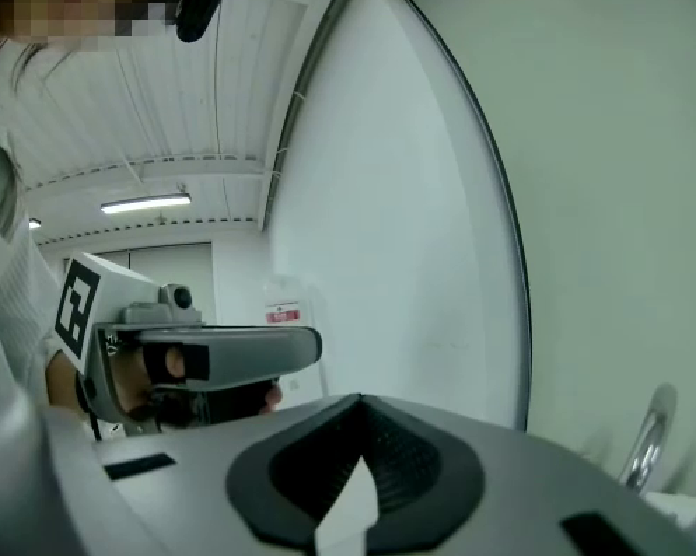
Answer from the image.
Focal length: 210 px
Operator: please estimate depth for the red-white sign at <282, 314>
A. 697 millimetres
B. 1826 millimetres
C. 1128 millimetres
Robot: C
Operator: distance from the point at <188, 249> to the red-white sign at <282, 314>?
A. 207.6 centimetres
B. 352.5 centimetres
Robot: B
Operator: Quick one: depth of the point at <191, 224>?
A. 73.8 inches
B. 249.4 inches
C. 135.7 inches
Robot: C
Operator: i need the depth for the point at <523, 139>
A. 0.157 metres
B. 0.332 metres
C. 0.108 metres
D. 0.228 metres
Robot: B
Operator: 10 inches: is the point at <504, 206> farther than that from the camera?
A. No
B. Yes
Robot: B
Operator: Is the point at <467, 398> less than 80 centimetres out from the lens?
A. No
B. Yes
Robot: B
